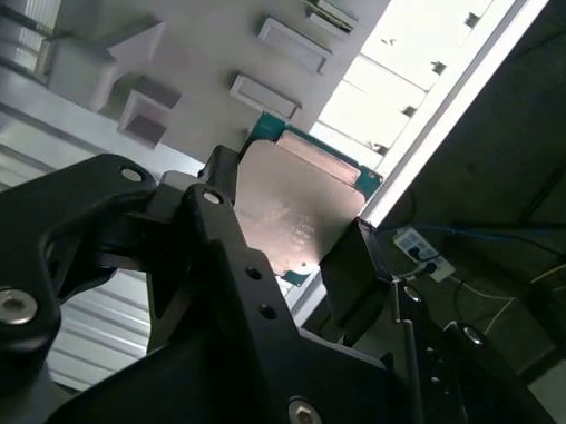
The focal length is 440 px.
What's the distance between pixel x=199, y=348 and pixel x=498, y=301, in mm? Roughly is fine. 1680 millimetres
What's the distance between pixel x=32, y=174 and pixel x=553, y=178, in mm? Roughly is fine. 1349 millimetres
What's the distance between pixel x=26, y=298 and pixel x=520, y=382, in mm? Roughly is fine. 104 millimetres
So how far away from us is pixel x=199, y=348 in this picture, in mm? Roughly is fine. 73 millimetres
